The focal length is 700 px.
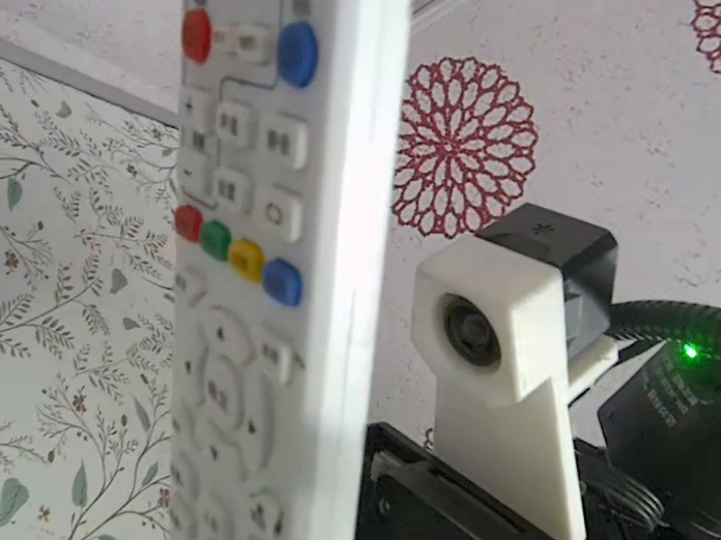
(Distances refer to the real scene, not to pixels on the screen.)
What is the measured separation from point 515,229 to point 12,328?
0.422 meters

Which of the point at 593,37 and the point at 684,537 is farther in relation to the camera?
the point at 593,37

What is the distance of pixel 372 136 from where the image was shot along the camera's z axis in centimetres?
10.2

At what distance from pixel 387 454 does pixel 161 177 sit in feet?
1.927

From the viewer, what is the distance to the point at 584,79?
2.673 ft

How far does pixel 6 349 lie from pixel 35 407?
0.044m

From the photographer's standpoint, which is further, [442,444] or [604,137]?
[604,137]

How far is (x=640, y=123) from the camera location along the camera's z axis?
79.3cm

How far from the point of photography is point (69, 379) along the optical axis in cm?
51.8

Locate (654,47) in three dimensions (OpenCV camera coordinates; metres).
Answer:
(0.318, -0.231, 0.791)

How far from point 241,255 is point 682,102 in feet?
2.532

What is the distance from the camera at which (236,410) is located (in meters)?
0.128

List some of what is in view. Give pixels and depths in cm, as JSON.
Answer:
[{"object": "remote", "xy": [282, 310], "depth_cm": 11.4}]

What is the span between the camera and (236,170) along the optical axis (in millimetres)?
118

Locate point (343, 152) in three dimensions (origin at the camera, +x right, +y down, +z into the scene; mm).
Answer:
(-3, -16, 101)

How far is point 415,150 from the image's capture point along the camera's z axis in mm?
882

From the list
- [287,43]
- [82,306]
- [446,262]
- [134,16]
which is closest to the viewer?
[287,43]

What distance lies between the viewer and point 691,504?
0.236 metres
